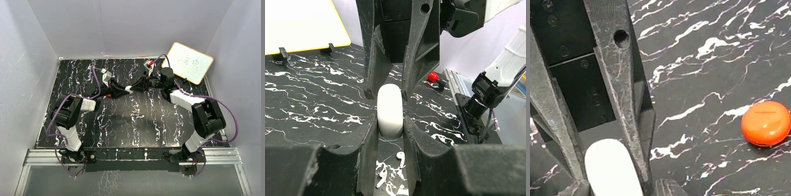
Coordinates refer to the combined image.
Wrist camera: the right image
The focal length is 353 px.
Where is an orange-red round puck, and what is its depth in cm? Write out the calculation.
Position in the image: (767, 123)
Endpoints: (767, 100), (767, 147)
Size in pixels = 147 − 100 = 47 px
Actual size ≈ 4.9 cm
Distance = focal length × actual size / size in pixels = 353 × 4.9 / 47 = 36.8 cm
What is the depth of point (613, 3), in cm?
17.5
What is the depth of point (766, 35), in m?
0.44
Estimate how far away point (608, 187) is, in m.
0.15
